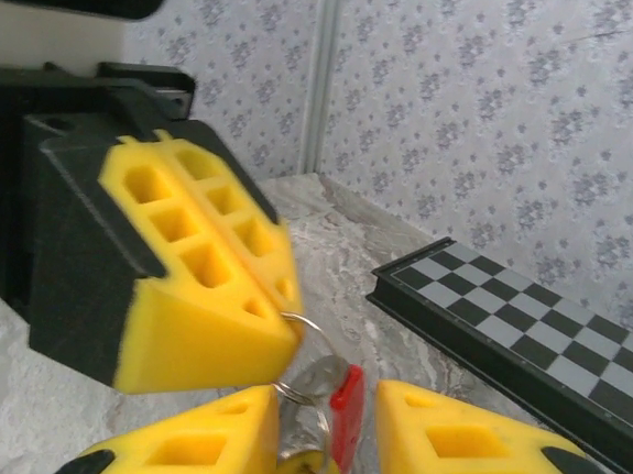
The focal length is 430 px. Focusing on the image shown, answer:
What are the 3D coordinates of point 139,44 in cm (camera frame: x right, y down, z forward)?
(-27.3, -29.7, 66.4)

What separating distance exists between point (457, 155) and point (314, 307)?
14.37 inches

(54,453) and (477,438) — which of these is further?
(54,453)

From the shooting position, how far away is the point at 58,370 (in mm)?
394

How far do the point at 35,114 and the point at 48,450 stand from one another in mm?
332

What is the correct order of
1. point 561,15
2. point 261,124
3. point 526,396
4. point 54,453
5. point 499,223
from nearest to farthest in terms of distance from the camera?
point 54,453 < point 526,396 < point 561,15 < point 499,223 < point 261,124

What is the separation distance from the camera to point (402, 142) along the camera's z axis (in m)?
0.783

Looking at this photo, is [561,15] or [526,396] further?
[561,15]

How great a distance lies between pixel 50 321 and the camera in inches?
4.06

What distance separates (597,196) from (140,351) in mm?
619

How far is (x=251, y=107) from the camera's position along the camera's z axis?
0.837 m

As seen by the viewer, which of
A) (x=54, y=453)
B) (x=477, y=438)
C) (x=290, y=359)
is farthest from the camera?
(x=54, y=453)

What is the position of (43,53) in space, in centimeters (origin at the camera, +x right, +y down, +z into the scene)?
(-7.0, -4.7, 11.1)

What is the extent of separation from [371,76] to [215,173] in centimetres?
75.8

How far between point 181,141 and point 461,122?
25.50 inches

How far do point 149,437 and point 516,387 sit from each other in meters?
0.443

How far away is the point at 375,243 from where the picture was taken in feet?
2.271

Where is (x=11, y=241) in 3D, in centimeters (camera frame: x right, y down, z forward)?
(-8.0, 0.1, 11.3)

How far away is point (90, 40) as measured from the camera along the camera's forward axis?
0.394 feet

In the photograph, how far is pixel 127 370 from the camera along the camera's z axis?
0.312 ft

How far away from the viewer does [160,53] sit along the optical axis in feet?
2.262

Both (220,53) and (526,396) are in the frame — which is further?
(220,53)

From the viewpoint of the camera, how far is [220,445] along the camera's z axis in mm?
71
